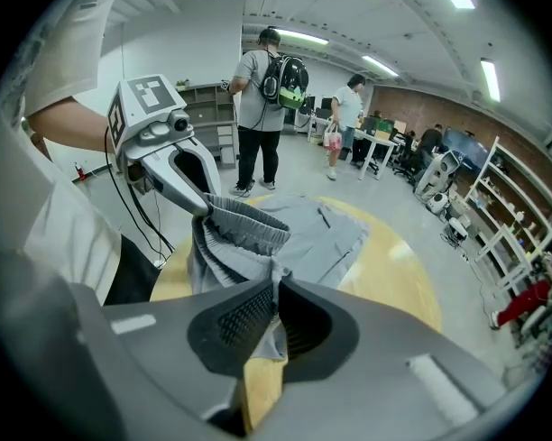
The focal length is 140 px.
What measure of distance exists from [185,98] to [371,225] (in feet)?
8.835

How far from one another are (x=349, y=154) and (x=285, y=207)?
11.843 ft

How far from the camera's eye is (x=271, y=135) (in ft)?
4.126

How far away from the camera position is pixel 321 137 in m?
3.564

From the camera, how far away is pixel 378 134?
1.625 meters

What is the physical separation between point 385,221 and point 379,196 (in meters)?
0.635

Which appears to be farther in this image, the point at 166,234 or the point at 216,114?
the point at 216,114

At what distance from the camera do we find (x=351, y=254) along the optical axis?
262 mm

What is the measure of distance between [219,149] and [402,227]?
9.137ft

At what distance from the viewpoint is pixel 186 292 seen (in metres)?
0.198

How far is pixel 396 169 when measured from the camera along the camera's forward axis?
9.269 feet

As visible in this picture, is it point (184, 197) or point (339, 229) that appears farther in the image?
point (339, 229)

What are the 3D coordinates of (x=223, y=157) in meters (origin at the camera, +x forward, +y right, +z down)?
(1.963, -0.837, -0.990)

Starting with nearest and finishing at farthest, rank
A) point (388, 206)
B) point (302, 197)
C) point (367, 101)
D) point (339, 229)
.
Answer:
point (339, 229) → point (302, 197) → point (388, 206) → point (367, 101)

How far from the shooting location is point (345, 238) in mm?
291

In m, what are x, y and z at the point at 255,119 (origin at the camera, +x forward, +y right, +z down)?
(1.049, -0.186, -0.906)

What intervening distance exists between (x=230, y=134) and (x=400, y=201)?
2.940 meters

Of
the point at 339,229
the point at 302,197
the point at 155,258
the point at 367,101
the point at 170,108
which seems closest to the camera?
the point at 170,108

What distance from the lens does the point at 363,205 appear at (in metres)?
1.665

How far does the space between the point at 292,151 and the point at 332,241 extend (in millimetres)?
3243

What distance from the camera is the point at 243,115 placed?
104.8 cm

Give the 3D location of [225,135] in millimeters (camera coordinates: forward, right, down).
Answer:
(1712, -742, -1217)
